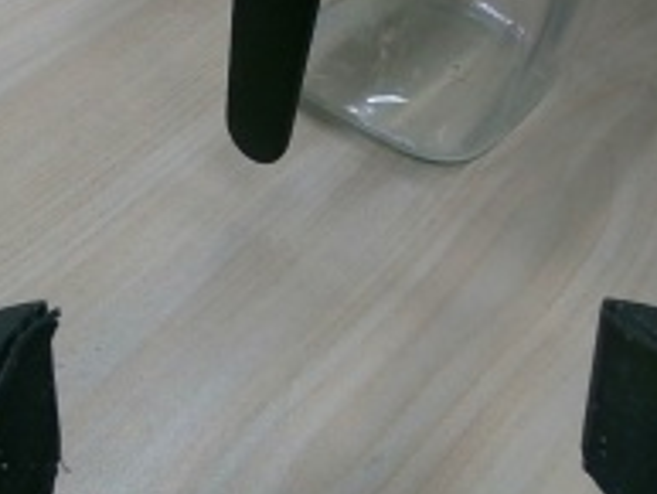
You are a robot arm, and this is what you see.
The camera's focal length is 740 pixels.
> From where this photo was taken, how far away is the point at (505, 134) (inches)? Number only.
8
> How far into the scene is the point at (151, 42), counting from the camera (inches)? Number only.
8
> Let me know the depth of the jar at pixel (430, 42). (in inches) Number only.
9
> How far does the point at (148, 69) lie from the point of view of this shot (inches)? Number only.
8
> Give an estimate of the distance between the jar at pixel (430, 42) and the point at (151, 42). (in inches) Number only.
3
